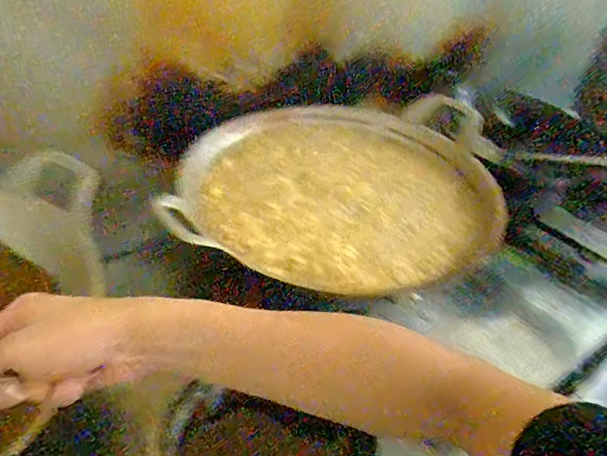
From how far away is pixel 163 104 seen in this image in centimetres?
77.1

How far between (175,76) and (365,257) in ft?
1.45

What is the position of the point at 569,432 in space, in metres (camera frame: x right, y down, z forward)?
(0.158, 0.122, 0.270)

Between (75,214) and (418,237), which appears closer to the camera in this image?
(75,214)

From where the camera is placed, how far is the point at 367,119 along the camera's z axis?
2.850 feet

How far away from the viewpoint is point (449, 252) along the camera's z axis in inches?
25.16

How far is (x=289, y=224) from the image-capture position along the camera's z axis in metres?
0.66

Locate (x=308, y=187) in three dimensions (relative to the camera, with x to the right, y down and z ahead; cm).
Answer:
(0.8, -6.4, 73.2)

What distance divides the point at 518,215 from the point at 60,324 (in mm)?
947

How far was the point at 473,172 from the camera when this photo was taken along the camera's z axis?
752 millimetres

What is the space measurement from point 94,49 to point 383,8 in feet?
1.58

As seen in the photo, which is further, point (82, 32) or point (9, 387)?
point (82, 32)

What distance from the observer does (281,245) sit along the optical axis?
2.055 feet

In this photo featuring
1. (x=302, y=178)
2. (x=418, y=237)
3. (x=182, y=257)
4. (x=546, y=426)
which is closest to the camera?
(x=546, y=426)

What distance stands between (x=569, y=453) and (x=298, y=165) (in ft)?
1.90

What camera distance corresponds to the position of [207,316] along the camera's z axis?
1.087 feet

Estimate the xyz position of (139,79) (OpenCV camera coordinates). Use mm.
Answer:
(-269, -243, 752)

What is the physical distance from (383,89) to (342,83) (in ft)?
0.26

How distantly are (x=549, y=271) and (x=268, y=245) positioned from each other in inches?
27.92

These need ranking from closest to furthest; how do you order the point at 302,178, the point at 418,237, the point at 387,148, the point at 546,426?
the point at 546,426 < the point at 418,237 < the point at 302,178 < the point at 387,148

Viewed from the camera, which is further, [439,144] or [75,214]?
[439,144]

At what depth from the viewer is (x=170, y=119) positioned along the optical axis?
0.78m

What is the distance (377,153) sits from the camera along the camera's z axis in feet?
2.64
